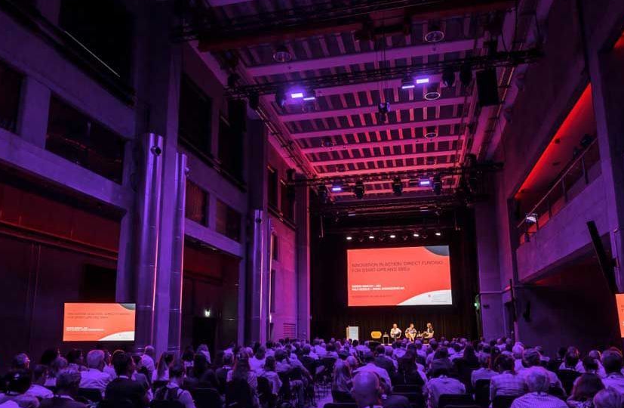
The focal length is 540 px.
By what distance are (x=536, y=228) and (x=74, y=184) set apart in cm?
1269

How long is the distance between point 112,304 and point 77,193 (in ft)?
6.79

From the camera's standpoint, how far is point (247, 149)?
18.1 meters

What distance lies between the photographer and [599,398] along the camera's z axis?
3288 millimetres

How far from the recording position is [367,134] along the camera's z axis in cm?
2038

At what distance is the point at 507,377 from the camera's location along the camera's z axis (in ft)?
19.7

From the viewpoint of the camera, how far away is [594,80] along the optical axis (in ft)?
29.9

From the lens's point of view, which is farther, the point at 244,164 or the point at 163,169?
the point at 244,164

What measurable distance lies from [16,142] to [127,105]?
3.26 metres

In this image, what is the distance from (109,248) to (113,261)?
0.57 meters

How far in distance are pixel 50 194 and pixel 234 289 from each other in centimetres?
754

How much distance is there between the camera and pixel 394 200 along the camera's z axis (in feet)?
87.9

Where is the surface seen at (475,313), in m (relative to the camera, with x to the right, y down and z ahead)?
(7.55, 5.06, 24.71)

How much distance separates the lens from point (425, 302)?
26407mm

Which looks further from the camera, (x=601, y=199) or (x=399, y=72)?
(x=399, y=72)

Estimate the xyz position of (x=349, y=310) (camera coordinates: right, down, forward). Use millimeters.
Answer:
(2022, 5711, 28803)

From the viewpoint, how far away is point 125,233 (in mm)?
10458

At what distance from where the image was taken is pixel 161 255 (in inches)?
437

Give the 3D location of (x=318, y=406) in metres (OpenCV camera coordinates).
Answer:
(0.14, 4.19, 11.17)

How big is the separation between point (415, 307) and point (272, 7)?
18704mm

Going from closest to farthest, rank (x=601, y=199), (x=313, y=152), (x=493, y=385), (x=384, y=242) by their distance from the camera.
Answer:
(x=493, y=385), (x=601, y=199), (x=313, y=152), (x=384, y=242)

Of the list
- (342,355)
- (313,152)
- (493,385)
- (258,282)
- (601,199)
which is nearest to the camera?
(493,385)
